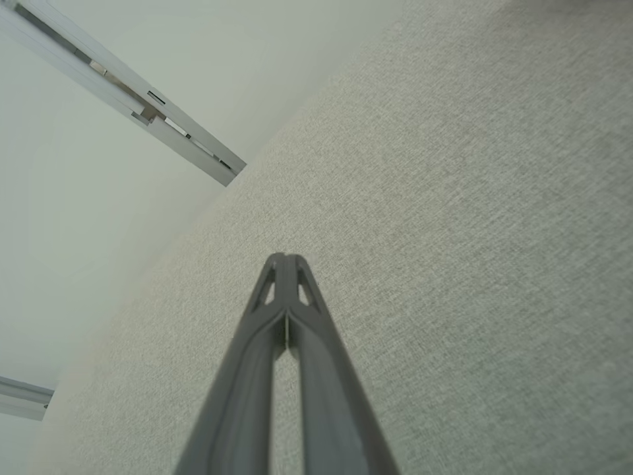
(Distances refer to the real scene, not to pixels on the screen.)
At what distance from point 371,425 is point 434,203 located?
0.147m

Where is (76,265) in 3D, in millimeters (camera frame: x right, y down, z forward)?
(-593, 70, 731)

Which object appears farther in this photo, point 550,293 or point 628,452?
point 550,293

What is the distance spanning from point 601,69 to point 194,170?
67.6 centimetres

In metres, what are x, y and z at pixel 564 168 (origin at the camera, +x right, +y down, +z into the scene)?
(0.107, -0.030, 0.152)

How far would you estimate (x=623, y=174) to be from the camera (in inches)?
5.39

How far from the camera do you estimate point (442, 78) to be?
9.17 inches

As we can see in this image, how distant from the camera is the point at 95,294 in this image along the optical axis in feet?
2.622

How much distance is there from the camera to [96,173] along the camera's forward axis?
0.626 meters

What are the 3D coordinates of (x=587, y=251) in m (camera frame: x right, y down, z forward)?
(0.102, 0.005, 0.133)

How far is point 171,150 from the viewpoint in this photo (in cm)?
65.4

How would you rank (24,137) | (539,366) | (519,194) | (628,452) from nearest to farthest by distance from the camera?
(628,452)
(539,366)
(519,194)
(24,137)

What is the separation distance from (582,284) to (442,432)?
0.252ft

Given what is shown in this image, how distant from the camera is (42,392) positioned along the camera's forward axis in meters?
0.930

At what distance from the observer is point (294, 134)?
35.3cm

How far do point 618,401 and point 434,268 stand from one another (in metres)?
0.078

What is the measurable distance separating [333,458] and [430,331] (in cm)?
11.1

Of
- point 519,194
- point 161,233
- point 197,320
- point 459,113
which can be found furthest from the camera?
point 161,233

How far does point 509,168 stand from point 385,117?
109 mm

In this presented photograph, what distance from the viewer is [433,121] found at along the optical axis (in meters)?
0.216

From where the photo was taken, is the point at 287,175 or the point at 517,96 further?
the point at 287,175

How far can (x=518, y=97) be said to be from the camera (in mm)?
185
